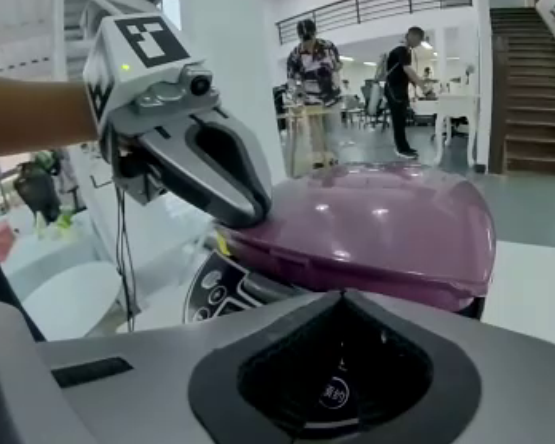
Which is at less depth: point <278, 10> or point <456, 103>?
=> Point <456, 103>
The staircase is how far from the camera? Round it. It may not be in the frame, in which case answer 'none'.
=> Approx. 155 cm
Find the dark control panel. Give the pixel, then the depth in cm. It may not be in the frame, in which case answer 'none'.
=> <219, 288>, 20 cm
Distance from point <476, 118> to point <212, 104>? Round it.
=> Approx. 261 cm
